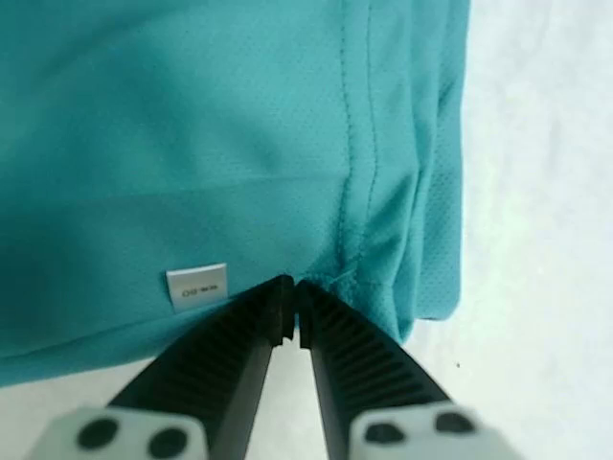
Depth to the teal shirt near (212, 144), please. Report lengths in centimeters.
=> The depth is 11.1cm.
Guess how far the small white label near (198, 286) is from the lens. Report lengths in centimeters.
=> Roughly 12.3cm.
